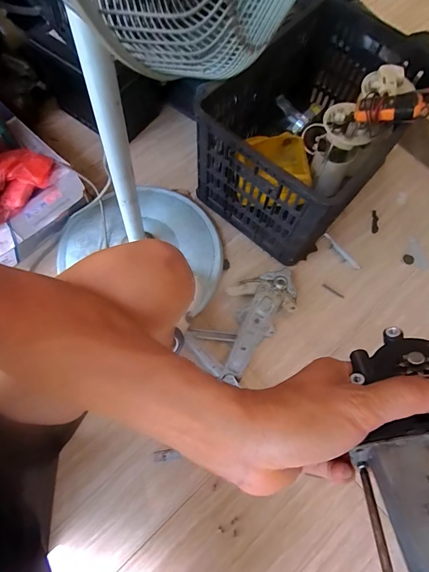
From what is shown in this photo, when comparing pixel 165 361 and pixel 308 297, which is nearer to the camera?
pixel 165 361

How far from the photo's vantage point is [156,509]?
0.635m

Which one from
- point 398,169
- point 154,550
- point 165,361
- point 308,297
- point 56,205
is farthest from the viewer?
point 398,169

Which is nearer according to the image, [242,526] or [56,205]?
[242,526]

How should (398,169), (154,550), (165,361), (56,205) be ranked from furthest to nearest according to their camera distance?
(398,169)
(56,205)
(154,550)
(165,361)

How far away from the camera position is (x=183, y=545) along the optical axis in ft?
2.024

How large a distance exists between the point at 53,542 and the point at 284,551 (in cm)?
44.1

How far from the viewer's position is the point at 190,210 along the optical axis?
0.850m

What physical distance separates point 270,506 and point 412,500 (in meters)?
0.573

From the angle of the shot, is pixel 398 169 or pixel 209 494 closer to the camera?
pixel 209 494

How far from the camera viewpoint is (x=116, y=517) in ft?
2.058

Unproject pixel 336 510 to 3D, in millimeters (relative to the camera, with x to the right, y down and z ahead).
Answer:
(243, 449, 653)

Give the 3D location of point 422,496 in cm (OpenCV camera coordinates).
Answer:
(10.9, 11.1, 17.3)

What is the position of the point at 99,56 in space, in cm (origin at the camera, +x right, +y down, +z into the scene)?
(-11.9, -23.6, 36.2)

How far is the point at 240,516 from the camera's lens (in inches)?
25.09

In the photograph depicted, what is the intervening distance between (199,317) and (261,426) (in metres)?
0.609

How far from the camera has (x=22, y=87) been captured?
0.852 metres

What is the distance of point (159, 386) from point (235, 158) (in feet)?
1.901

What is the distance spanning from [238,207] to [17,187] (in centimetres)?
47.3

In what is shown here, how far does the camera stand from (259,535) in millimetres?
631

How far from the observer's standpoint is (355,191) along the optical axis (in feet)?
2.998

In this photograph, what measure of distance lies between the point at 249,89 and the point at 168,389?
0.727 metres

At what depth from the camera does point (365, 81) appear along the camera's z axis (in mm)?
735
